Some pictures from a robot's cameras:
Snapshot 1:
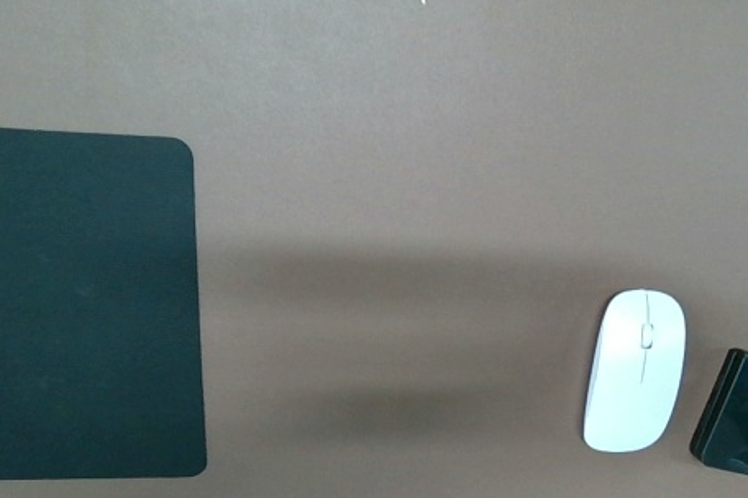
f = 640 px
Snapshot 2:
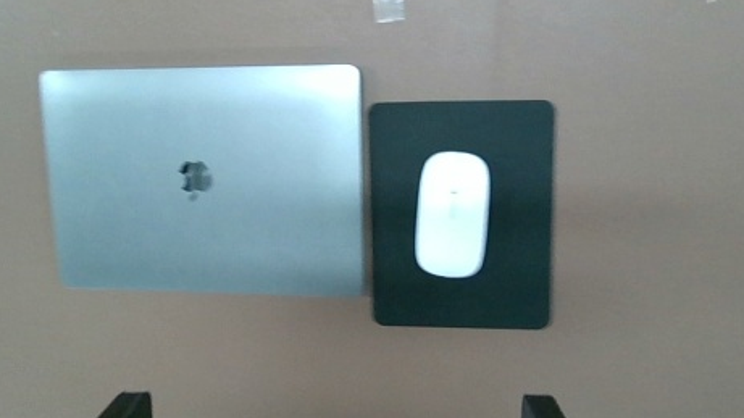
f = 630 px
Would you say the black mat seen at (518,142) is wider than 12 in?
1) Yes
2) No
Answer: 2
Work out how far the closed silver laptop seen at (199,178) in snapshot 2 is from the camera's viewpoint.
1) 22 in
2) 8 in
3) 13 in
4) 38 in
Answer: 1
